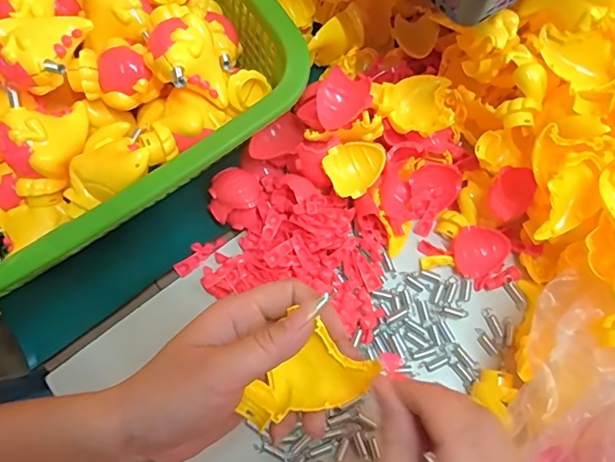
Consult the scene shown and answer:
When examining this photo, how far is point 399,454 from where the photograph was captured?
0.662 feet

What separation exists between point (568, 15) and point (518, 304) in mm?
213

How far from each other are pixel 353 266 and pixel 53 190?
0.732 ft

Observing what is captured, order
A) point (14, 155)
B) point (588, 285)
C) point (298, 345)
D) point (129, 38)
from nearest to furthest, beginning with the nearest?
1. point (298, 345)
2. point (588, 285)
3. point (14, 155)
4. point (129, 38)

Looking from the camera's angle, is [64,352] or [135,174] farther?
[64,352]

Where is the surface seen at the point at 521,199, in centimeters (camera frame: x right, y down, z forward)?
(15.8, -2.3, 34.7)

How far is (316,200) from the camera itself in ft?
1.18

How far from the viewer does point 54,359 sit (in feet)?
1.23

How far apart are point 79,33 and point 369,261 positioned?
0.26m

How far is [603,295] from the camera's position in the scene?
298mm

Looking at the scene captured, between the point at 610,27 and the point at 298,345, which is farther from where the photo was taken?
the point at 610,27

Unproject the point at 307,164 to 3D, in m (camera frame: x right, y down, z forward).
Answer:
(0.000, -0.050, 0.362)

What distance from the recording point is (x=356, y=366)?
9.96 inches

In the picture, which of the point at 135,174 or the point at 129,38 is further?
the point at 129,38

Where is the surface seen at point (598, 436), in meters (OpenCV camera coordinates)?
(0.175, 0.123, 0.281)

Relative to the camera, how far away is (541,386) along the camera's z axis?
0.29 metres

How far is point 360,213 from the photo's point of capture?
0.36 metres

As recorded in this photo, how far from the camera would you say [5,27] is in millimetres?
320

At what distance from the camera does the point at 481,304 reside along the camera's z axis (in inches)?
14.44

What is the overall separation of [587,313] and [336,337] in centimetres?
16.5

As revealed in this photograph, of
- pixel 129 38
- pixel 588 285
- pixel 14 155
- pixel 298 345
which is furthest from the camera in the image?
pixel 129 38

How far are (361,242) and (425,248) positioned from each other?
0.170 feet

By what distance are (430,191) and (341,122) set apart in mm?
95
